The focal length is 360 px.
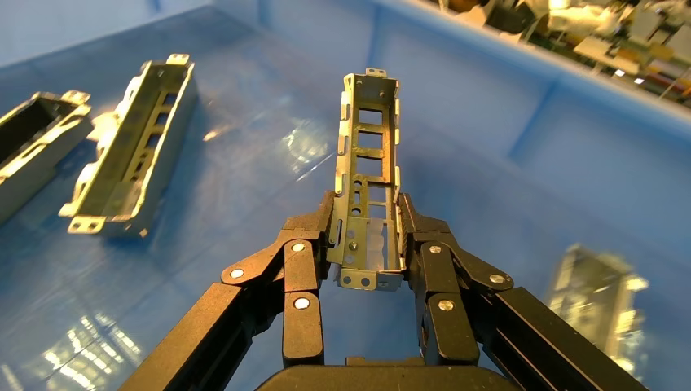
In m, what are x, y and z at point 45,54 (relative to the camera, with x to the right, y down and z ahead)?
(-0.250, -0.120, 0.291)

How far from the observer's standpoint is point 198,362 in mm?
75

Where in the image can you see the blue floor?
(270,163)

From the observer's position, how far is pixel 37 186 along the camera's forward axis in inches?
8.02

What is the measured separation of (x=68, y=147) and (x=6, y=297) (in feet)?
0.321

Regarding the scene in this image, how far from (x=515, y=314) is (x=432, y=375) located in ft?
0.111

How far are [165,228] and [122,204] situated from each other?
0.029m

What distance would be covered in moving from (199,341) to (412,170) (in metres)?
0.209

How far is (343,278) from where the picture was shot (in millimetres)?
130

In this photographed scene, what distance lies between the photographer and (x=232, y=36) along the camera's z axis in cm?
34.2

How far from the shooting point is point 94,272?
18.2 cm

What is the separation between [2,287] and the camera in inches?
6.71

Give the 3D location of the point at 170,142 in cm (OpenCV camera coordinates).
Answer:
(-11.4, -3.7, 22.7)

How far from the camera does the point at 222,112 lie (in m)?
0.274

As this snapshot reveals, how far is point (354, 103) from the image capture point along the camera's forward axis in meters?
0.195

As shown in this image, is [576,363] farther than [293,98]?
No

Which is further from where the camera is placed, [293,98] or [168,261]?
[293,98]
